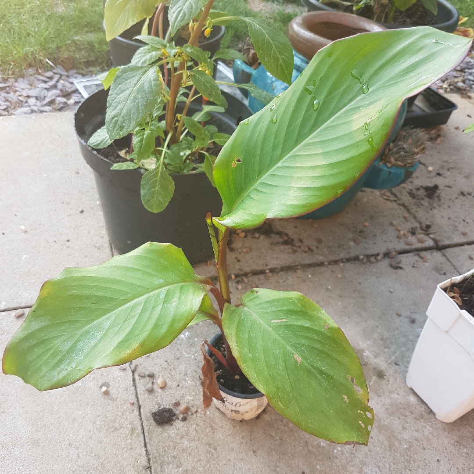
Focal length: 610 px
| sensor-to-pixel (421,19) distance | 1626 mm |
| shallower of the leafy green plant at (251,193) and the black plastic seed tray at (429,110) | The leafy green plant |
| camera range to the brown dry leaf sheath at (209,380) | 895 mm |
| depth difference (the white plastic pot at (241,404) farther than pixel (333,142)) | 234 mm |
